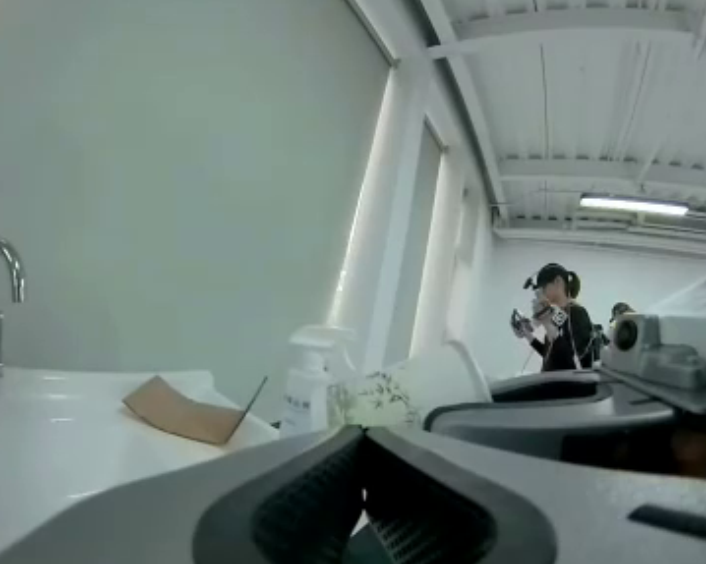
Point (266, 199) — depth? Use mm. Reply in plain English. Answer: The range from the camera to point (266, 199) is 1045 millimetres.
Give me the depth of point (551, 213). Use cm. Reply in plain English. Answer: Point (551, 213) appears at a camera distance of 326.8 centimetres.
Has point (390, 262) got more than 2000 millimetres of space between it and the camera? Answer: no
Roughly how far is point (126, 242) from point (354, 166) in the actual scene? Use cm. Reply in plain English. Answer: Measured in 3D, the distance from point (126, 242) to point (354, 166) is 116.5 centimetres.
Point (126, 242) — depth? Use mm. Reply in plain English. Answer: Point (126, 242) is at a depth of 646 millimetres.
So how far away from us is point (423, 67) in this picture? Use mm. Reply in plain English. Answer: The camera is separated from point (423, 67) by 1608 millimetres.
